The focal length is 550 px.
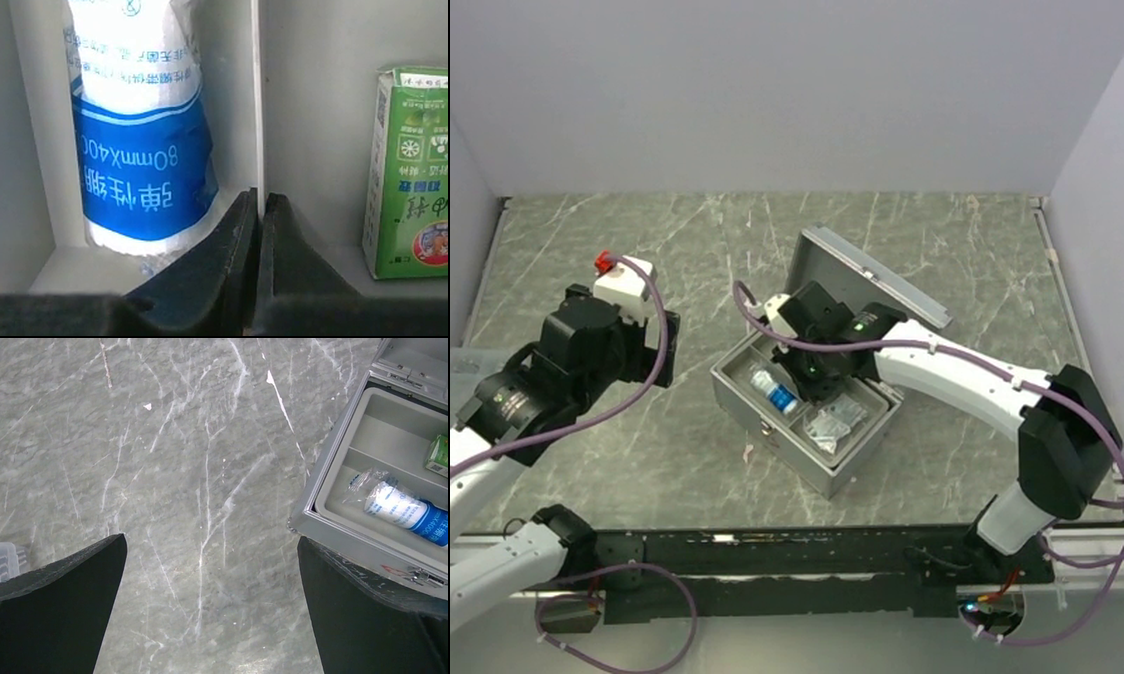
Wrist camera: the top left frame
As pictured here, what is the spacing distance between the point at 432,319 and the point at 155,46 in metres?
0.093

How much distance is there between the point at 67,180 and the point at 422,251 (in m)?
0.101

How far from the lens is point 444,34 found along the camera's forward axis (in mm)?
137

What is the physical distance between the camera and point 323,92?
0.145 meters

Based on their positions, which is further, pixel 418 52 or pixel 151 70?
pixel 418 52

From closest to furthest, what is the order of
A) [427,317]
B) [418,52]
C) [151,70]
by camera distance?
[427,317]
[151,70]
[418,52]

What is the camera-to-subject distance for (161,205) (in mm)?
131

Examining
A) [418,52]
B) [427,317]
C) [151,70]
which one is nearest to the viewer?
[427,317]

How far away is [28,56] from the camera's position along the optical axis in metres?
0.146

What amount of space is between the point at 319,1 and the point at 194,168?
0.053m

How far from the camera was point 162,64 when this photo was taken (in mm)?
117

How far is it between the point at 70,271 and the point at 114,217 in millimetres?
42

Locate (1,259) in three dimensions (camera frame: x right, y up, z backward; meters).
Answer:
(-0.055, -0.023, -0.145)

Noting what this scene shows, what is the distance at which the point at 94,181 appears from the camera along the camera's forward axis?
13.2cm

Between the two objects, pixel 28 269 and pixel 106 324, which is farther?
pixel 28 269

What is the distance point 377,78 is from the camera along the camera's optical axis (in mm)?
143

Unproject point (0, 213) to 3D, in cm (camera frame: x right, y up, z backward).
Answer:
(-5.5, -1.1, -14.3)

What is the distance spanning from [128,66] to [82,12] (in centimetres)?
1.4

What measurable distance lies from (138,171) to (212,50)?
0.035 m

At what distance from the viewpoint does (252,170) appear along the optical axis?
15.2 centimetres

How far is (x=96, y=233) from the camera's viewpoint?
0.458ft

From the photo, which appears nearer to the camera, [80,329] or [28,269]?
[80,329]

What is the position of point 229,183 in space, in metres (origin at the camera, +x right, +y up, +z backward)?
(0.002, -0.004, -0.151)
